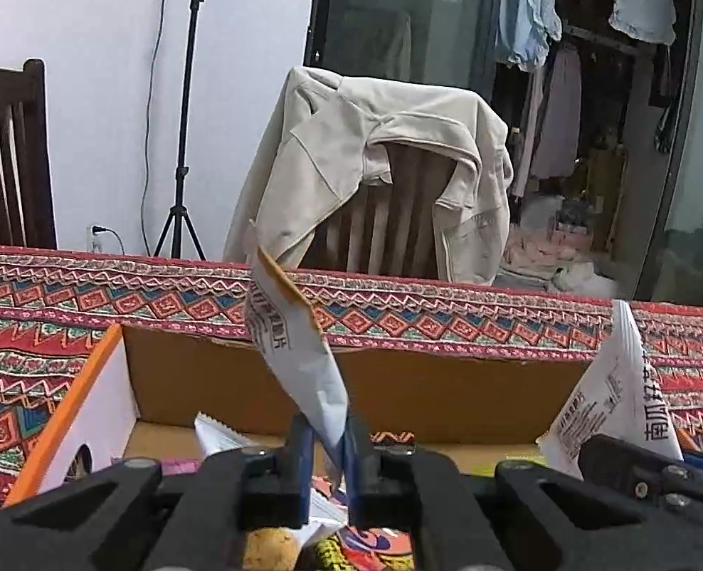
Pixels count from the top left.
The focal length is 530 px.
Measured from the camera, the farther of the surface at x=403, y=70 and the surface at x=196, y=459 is the surface at x=403, y=70.
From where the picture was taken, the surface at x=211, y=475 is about 8.9 centimeters away.
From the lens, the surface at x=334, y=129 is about 108.6 centimeters away.
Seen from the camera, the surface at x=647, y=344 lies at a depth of 54.6 centimeters.
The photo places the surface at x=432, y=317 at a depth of 53.9 centimeters.
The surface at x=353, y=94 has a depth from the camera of 107.5 centimeters.
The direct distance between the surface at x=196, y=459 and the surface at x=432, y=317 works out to 30.7 centimeters.
